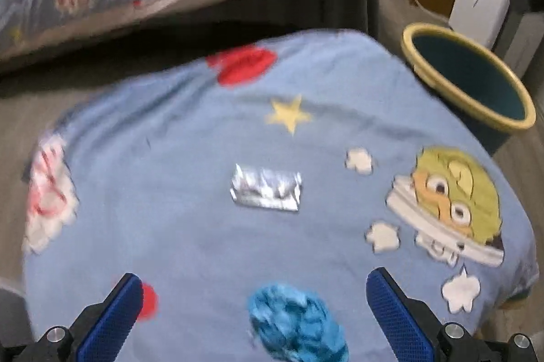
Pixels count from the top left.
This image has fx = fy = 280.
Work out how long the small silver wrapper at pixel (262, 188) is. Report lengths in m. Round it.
I'd say 0.06 m.

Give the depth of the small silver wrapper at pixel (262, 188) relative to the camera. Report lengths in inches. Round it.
Around 10 in.

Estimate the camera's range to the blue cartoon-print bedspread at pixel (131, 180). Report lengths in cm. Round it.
It's about 25 cm away.

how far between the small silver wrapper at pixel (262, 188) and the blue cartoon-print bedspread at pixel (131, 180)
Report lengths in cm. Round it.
~13 cm

